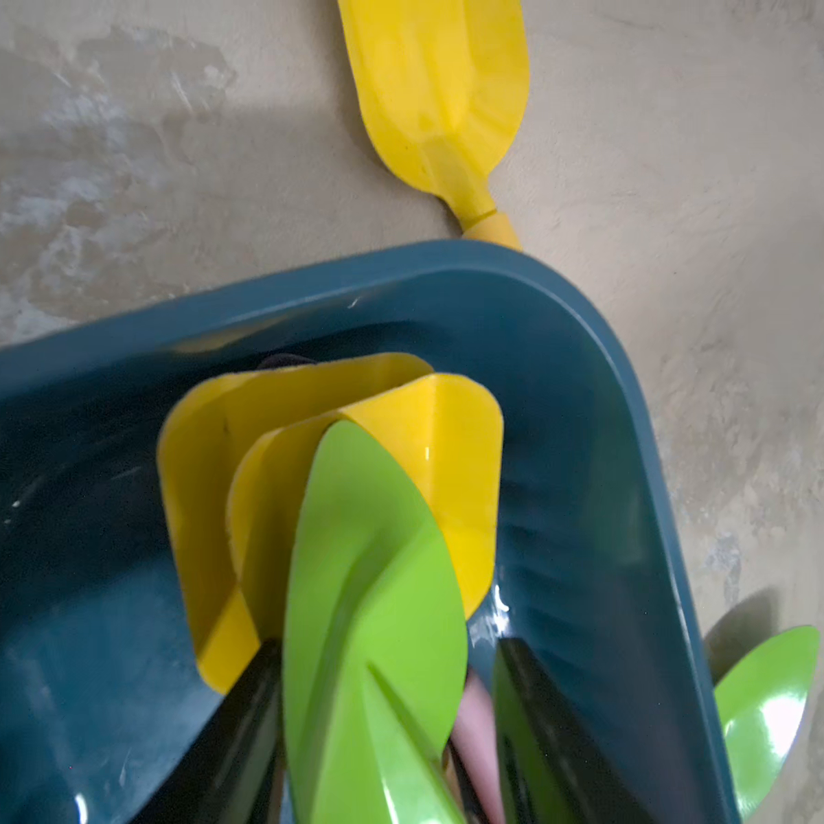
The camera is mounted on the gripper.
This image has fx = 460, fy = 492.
the yellow shovel at pixel (439, 55) offset from gripper (L/R): right by 0.6 in
fingertip advance needed to reach the yellow shovel at pixel (439, 55): 4.7 in
vertical error from the gripper axis to the yellow shovel at pixel (439, 55), wrist view: up by 4.5 in
